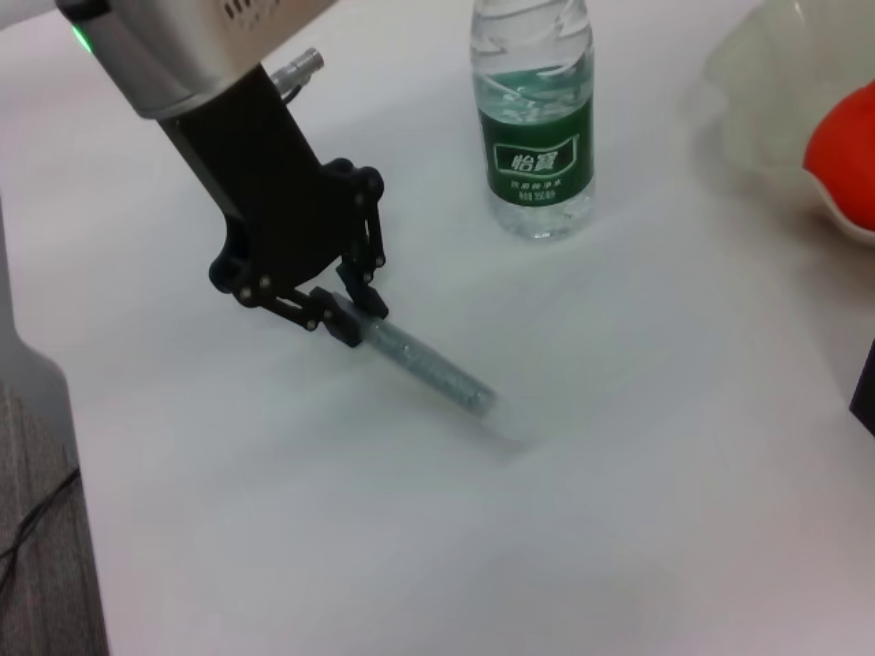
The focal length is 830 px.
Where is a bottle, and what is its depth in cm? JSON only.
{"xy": [536, 115], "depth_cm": 40.3}
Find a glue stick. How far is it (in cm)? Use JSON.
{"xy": [435, 371], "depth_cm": 39.1}
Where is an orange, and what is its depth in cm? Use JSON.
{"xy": [846, 156], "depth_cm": 40.5}
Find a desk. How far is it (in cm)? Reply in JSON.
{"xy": [615, 520], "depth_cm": 35.3}
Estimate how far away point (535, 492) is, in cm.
36.6
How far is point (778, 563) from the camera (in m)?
0.332
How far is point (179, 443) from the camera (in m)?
0.412
